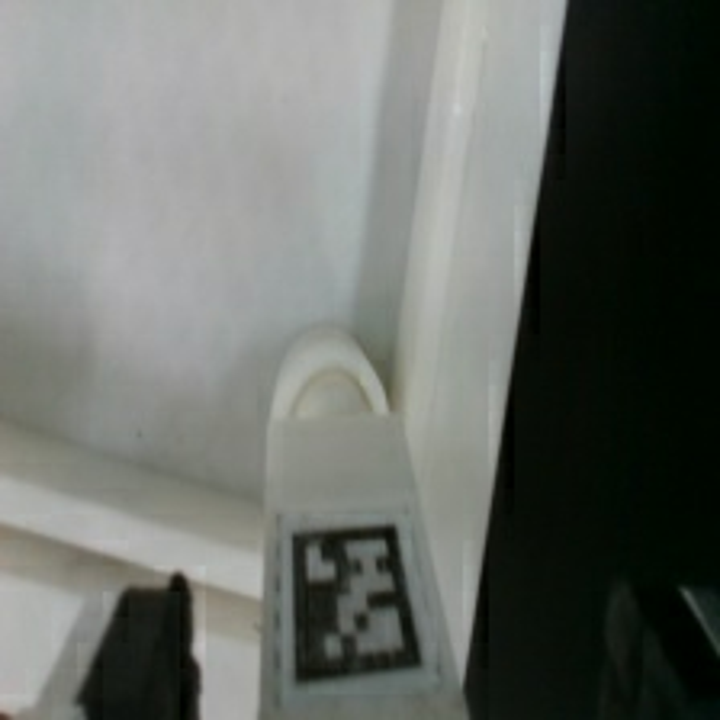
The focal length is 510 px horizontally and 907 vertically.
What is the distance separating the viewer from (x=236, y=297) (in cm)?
15.1

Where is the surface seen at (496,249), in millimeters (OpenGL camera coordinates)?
(36, 16, -138)

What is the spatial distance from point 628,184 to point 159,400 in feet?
0.513

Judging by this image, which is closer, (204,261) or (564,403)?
(204,261)

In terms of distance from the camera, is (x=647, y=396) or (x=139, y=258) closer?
(x=139, y=258)

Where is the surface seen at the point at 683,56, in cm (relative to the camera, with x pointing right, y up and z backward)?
(10.7, 5.7, -17.2)

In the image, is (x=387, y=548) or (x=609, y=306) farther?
(x=609, y=306)

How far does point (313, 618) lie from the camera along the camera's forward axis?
0.084 meters

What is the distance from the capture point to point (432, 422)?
5.45 inches

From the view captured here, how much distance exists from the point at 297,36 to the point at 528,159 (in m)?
0.069

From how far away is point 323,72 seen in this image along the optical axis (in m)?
0.150

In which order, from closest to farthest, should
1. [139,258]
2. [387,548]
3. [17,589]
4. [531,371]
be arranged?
[387,548]
[17,589]
[139,258]
[531,371]

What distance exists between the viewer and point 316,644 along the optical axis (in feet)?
0.267

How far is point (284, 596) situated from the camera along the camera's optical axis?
8.6 centimetres

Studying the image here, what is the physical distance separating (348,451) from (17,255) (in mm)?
102

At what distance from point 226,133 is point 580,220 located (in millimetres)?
115

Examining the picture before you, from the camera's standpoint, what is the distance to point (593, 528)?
0.588 ft

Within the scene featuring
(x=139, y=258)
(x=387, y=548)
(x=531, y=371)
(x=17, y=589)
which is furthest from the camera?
(x=531, y=371)

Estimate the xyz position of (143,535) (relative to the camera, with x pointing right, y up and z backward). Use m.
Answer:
(-0.056, -0.026, -0.129)

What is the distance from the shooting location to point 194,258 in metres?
0.149

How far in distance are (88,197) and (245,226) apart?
4.3cm

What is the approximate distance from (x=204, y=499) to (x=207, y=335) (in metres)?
0.027

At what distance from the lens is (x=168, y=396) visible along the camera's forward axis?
0.151m
